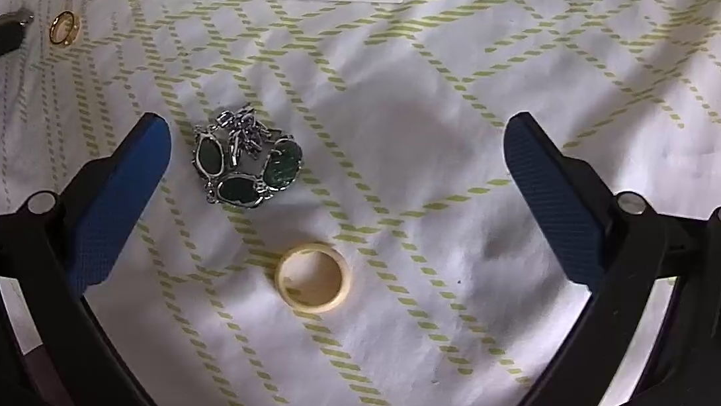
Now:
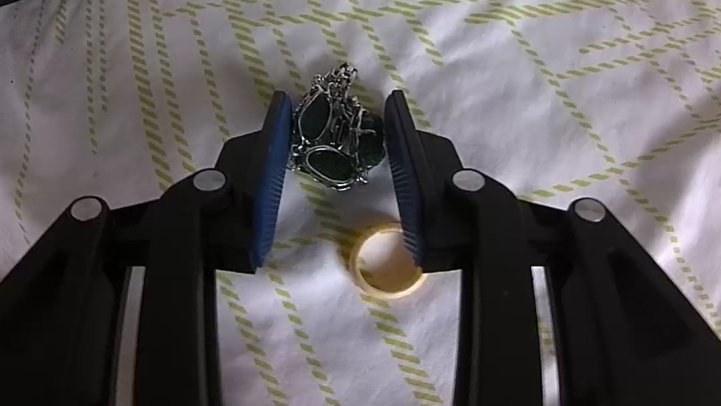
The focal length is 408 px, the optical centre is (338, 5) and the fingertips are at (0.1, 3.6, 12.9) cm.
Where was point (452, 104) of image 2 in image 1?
[357, 125]
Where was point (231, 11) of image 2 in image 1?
[156, 72]
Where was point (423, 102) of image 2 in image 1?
[328, 126]
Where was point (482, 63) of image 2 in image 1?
[385, 81]
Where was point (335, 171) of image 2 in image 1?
[244, 196]
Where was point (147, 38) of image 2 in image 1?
[92, 106]
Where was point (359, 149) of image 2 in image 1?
[267, 173]
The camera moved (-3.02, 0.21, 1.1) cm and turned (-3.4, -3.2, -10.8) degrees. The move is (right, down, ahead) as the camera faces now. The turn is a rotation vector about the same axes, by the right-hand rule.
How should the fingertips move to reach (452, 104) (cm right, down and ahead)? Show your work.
Match in image 1: (357, 125)
Lens distortion: small
With the camera's turn undone = (357, 125) rotated by (3.4, 3.2, 10.8) degrees = (359, 103)
Disparity in x = 359 − 452 = -93 px
Pixels from centre = 359 − 338 = 21 px
Depth = (focal length × move right − pixels from centre × move ahead) / disparity = (408 × (-3.02) − 21 × 1.1) / (-93) = (-1232.16 − 23.1) / (-93) = -1255.26 / (-93) = 13.5 cm
Right of the camera ≈ 4.0 cm
Down from the camera ≈ 3.4 cm
Offset = (right, down, depth) − fingertips = (4.0, 3.4, 13.5) − (0.1, 3.6, 12.9) = (3.9, -0.2, 0.6) cm
Between the fingers? maybe
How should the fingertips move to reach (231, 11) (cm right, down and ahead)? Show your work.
Match in image 1: (156, 72)
Lens distortion: too large to triangulate
Depth ≈ 15.8 cm
Right of the camera = (x − centre x) × depth / focal length = (231 − 338) × 15.8 / 408 = -4.1 cm
Down from the camera = (y − centre y) × depth / focal length = (11 − 5) × 15.8 / 408 = 0.2 cm
Offset = (right, down, depth) − fingertips = (-4.1, 0.2, 15.8) − (0.1, 3.6, 12.9) = (-4.2, -3.4, 2.9) cm
Between the fingers? no
